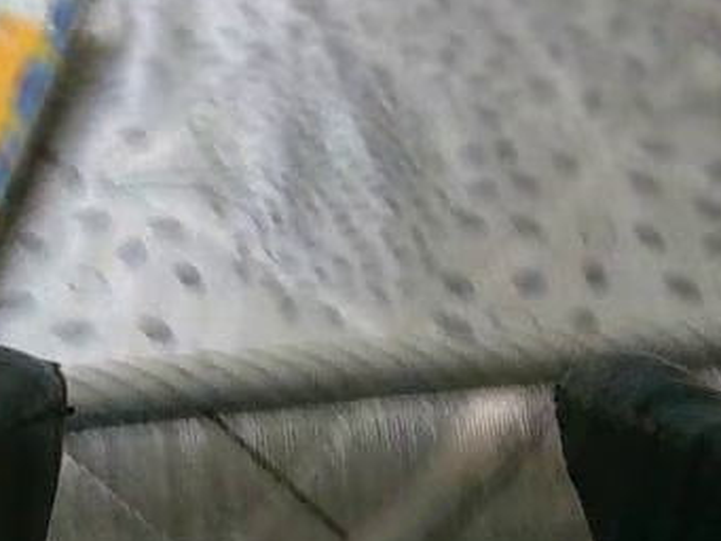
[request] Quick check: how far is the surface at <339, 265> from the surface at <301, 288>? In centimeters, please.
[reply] Straight-line distance, the surface at <339, 265> to the surface at <301, 288>: 1.2 cm.
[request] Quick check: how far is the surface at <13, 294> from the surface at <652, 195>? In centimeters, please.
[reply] Straight-line distance, the surface at <13, 294> to the surface at <652, 195>: 15.9 cm.
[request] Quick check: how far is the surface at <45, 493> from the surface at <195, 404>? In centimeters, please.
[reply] Straight-line distance, the surface at <45, 493> to the surface at <195, 404>: 7.9 cm.
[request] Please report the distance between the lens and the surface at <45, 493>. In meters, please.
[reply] In this image, the depth of the surface at <45, 493> is roughly 0.089 m.
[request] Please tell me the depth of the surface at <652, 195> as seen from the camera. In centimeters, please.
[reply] The estimated depth of the surface at <652, 195> from the camera is 23.2 cm.
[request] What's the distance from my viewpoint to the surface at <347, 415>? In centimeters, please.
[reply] Measured from the camera, the surface at <347, 415> is 17.4 cm away.
